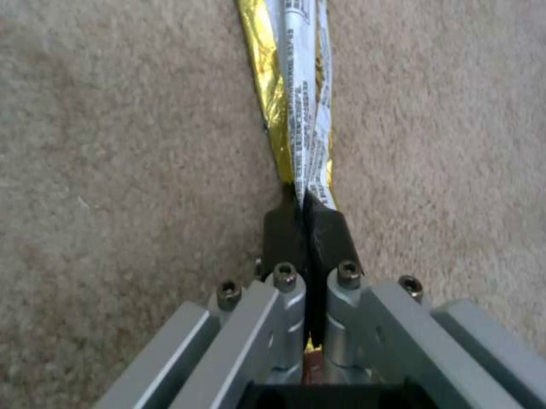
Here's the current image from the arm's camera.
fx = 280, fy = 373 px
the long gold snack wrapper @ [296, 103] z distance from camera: 129 millimeters.
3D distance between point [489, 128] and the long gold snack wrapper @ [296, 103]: 173 millimeters.
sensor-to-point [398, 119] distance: 166 millimeters.
